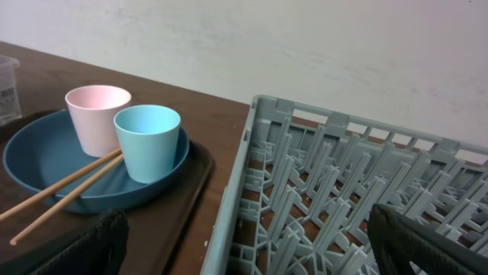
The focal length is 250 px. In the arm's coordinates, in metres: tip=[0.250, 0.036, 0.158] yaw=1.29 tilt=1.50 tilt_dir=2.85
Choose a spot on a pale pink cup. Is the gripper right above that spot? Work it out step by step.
Pale pink cup: at (95, 101)
Going straight down, the gripper lands: below the image
Gap right in the image ~ -0.193 m
Gap up in the image ~ 0.249 m
Image right, in the arm's axes = (cos(yaw), sin(yaw)) = (cos(1.29), sin(1.29)) = (0.277, 0.961)
Image up, in the arm's axes = (-sin(yaw), cos(yaw)) = (-0.961, 0.277)
Move = gap right * image right + gap up * image up = -0.193 * (0.277, 0.961) + 0.249 * (-0.961, 0.277) = (-0.293, -0.116) m
New position = tip + move = (0.250, 0.036) + (-0.293, -0.116) = (-0.043, -0.080) m
Distance to move = sqrt((-0.293)**2 + (-0.116)**2) = 0.315 m
Lined up (within 0.02 m)? 0.315 >= 0.02, so no
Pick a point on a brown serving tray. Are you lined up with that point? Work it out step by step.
Brown serving tray: at (158, 218)
Going straight down, the gripper lands: below the image
Gap right in the image ~ -0.072 m
Gap up in the image ~ 0.134 m
Image right, in the arm's axes = (cos(yaw), sin(yaw)) = (cos(1.29), sin(1.29)) = (0.277, 0.961)
Image up, in the arm's axes = (-sin(yaw), cos(yaw)) = (-0.961, 0.277)
Move = gap right * image right + gap up * image up = -0.072 * (0.277, 0.961) + 0.134 * (-0.961, 0.277) = (-0.149, -0.032) m
New position = tip + move = (0.250, 0.036) + (-0.149, -0.032) = (0.101, 0.004) m
Distance to move = sqrt((-0.149)**2 + (-0.032)**2) = 0.152 m
Lined up (within 0.02 m)? 0.152 >= 0.02, so no
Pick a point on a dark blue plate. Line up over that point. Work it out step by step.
Dark blue plate: at (44, 156)
Going straight down, the gripper lands: below the image
Gap right in the image ~ -0.231 m
Gap up in the image ~ 0.188 m
Image right, in the arm's axes = (cos(yaw), sin(yaw)) = (cos(1.29), sin(1.29)) = (0.277, 0.961)
Image up, in the arm's axes = (-sin(yaw), cos(yaw)) = (-0.961, 0.277)
Move = gap right * image right + gap up * image up = -0.231 * (0.277, 0.961) + 0.188 * (-0.961, 0.277) = (-0.245, -0.170) m
New position = tip + move = (0.250, 0.036) + (-0.245, -0.170) = (0.005, -0.134) m
Distance to move = sqrt((-0.245)**2 + (-0.170)**2) = 0.298 m
Lined up to begin with (within 0.02 m)? 0.298 >= 0.02, so no
